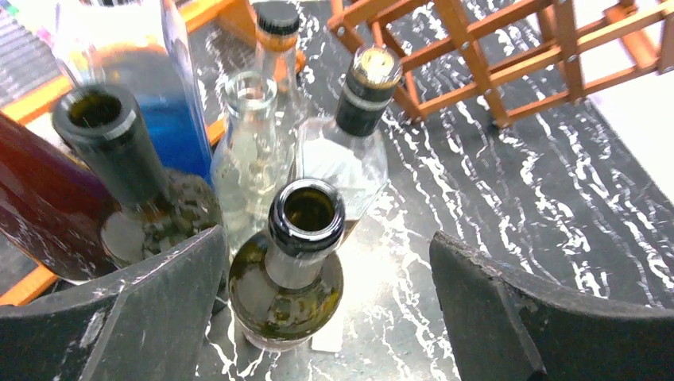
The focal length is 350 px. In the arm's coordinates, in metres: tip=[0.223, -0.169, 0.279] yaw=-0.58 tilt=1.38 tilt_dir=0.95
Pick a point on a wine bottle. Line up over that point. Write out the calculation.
Wine bottle: pixel (340, 144)
Going straight down, the gripper lands at: (325, 234)
Gap right in the picture ≈ 0.017 m
Gap up in the picture ≈ 0.083 m
Picture right, in the arm's axes = (cos(yaw), sin(yaw)) = (cos(-0.58), sin(-0.58)) = (0.836, -0.548)
Picture up, in the arm's axes = (-sin(yaw), cos(yaw)) = (0.548, 0.836)
Move = gap right × picture right + gap up × picture up = 0.017 × (0.836, -0.548) + 0.083 × (0.548, 0.836) = (0.060, 0.060) m
Goal = tip + move = (0.223, -0.169) + (0.060, 0.060) = (0.283, -0.109) m
Length of the move = √(0.060² + 0.060²) = 0.085 m
Lined up before moving (within 0.02 m)? 0.085 ≥ 0.02, so no
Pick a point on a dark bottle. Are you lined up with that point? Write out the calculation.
Dark bottle: pixel (286, 281)
Going straight down, the gripper lands at: (325, 234)
Gap right in the picture ≈ -0.013 m
Gap up in the picture ≈ -0.010 m
Picture right, in the arm's axes = (cos(yaw), sin(yaw)) = (cos(-0.58), sin(-0.58)) = (0.836, -0.548)
Picture up, in the arm's axes = (-sin(yaw), cos(yaw)) = (0.548, 0.836)
Move = gap right × picture right + gap up × picture up = -0.013 × (0.836, -0.548) + (-0.010) × (0.548, 0.836) = (-0.016, -0.001) m
Goal = tip + move = (0.223, -0.169) + (-0.016, -0.001) = (0.207, -0.170) m
Length of the move = √((-0.016)² + (-0.001)²) = 0.016 m
Lined up (within 0.02 m)? 0.016 < 0.02, so yes
